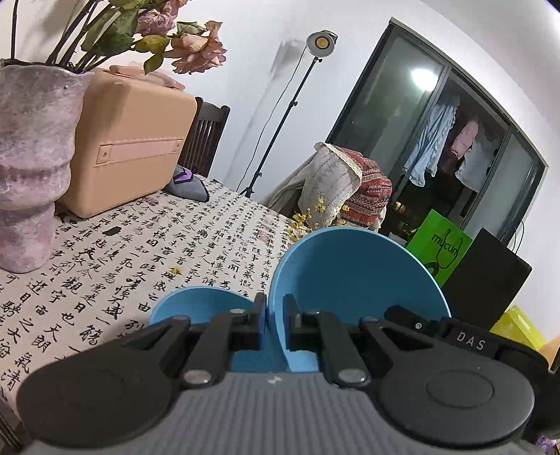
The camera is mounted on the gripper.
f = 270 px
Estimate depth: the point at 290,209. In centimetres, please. Approximately 147.7 centimeters.
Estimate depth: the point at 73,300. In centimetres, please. Approximately 23.9 centimeters.
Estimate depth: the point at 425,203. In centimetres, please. Approximately 311.0 centimeters.
